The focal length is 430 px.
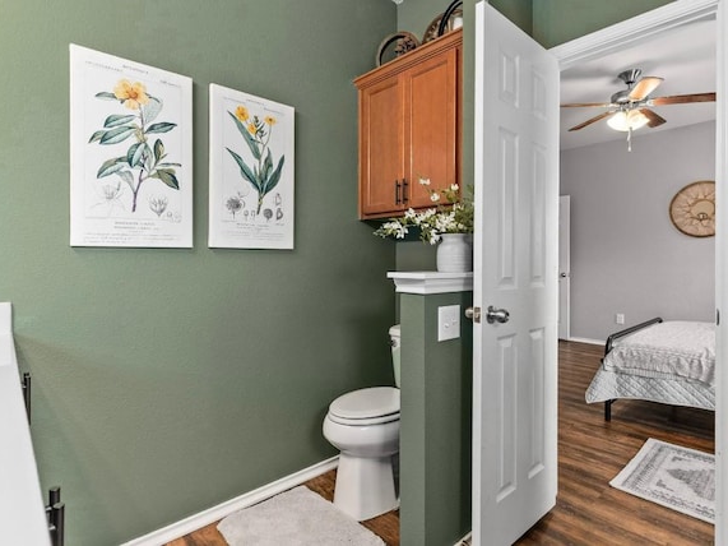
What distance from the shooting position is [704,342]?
9.71 ft

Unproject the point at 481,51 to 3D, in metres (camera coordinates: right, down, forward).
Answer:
(0.42, -0.79, 1.52)

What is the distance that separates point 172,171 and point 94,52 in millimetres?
481

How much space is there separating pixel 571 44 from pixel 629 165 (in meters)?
4.18

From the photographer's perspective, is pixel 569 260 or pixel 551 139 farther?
pixel 569 260

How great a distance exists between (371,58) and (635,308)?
470cm

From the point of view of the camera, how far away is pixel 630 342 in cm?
305

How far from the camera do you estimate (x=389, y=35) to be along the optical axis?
265cm

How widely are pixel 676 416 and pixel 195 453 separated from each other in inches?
128

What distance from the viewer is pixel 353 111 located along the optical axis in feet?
8.22

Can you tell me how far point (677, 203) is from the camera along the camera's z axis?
4.91 m

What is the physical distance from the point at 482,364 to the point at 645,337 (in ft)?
7.79

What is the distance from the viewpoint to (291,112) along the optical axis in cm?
219

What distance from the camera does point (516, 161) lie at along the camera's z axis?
1.71 metres

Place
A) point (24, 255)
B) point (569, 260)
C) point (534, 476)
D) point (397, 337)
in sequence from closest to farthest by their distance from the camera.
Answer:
point (24, 255), point (534, 476), point (397, 337), point (569, 260)

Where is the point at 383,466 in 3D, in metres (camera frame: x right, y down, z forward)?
(0.09, 0.92, 2.05)

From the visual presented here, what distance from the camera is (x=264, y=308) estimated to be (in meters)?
2.15

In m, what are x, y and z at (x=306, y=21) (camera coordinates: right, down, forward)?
(-0.30, -1.31, 2.26)

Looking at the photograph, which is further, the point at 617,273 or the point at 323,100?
the point at 617,273

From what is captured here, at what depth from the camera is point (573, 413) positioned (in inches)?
125

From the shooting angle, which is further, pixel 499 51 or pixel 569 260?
pixel 569 260

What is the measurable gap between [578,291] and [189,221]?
5.48 meters

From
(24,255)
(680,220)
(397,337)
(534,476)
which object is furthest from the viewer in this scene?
(680,220)
